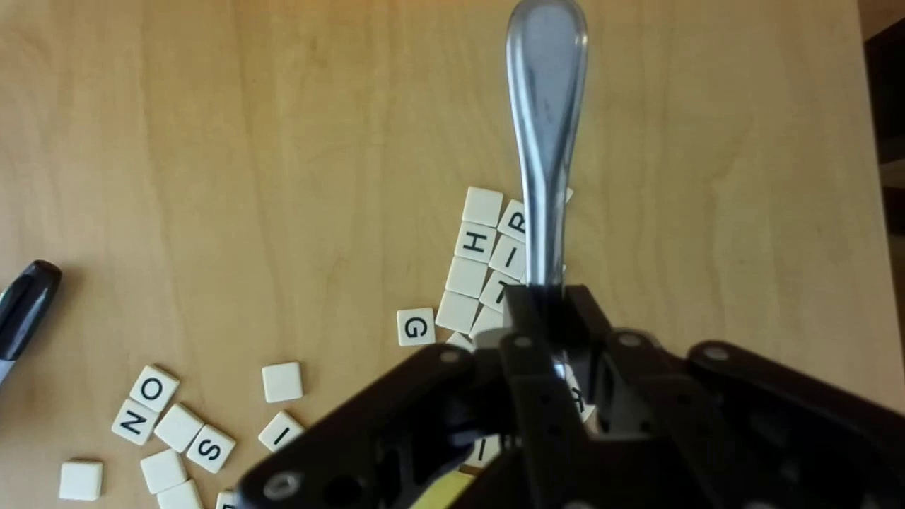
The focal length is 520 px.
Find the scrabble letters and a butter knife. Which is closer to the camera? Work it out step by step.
Scrabble letters: at (466, 276), depth ≈ 27.2 cm
Butter knife: at (548, 106), depth ≈ 14.7 cm
Comparison: 14.7 < 27.2
Closer to the camera: butter knife
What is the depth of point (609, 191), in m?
0.276
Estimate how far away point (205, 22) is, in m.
0.285
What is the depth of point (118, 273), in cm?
27.9
